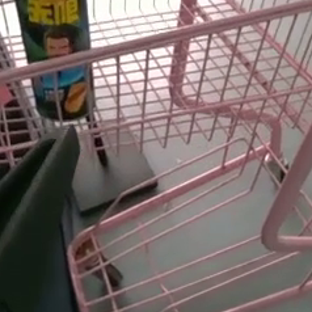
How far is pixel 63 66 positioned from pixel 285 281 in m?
0.827

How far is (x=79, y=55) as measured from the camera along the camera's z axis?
35.1 centimetres

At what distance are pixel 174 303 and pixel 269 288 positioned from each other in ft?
0.733

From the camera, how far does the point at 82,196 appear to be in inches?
45.16

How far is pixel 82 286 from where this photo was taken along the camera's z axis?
885 millimetres

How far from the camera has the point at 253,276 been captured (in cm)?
100.1

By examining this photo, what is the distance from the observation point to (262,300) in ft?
2.769

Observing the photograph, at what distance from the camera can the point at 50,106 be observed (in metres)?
0.469

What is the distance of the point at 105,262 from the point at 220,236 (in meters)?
0.323

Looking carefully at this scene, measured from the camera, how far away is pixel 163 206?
1.136 m

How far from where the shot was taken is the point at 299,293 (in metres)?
0.857

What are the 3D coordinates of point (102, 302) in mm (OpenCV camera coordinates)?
(-112, 315, 939)

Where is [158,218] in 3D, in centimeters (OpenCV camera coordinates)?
(0.6, 16.1, 110.8)

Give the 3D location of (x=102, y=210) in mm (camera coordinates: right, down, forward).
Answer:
(-136, 143, 1140)

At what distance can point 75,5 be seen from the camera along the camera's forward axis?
0.403 m
